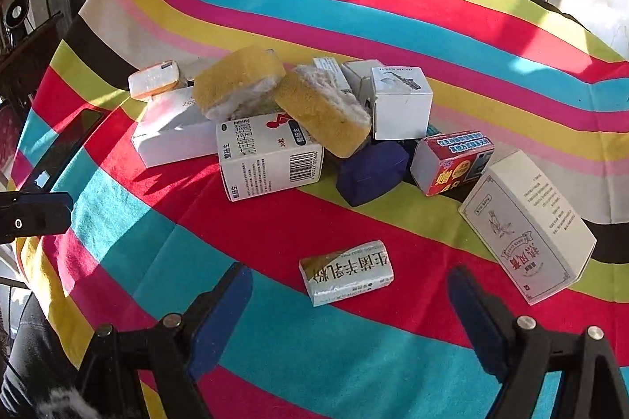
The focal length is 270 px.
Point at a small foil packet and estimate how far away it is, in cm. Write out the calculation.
Pixel: (347, 272)
Edge pixels: (304, 284), (390, 260)
Span in the image = sqrt((390 - 304)^2 + (284 - 260)^2) = 89 px
True span: about 4.6 cm
Distance = focal length * true span / span in the image = 270 * 4.6 / 89 = 14.0 cm
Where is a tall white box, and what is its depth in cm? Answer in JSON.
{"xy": [530, 227], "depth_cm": 14.1}
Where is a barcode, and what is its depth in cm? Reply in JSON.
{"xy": [301, 167], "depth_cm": 17.9}
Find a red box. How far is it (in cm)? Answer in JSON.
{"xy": [453, 160], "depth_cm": 17.6}
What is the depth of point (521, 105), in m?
0.285
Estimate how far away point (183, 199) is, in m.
0.177
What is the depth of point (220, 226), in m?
0.168
